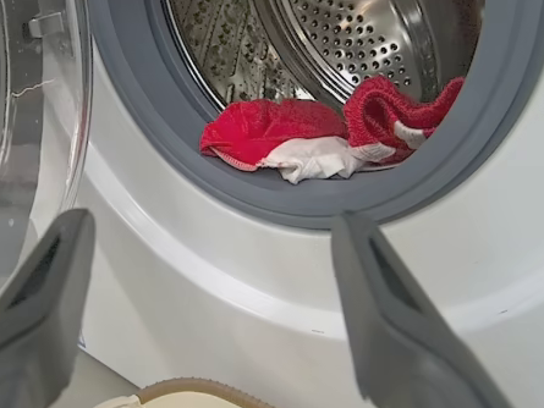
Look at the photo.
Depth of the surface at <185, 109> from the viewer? 49.0 cm
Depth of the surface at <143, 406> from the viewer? 49.8 cm
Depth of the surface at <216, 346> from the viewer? 52.4 cm
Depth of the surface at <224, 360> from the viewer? 52.6 cm
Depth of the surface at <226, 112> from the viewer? 48.5 cm
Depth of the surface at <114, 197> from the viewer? 52.0 cm
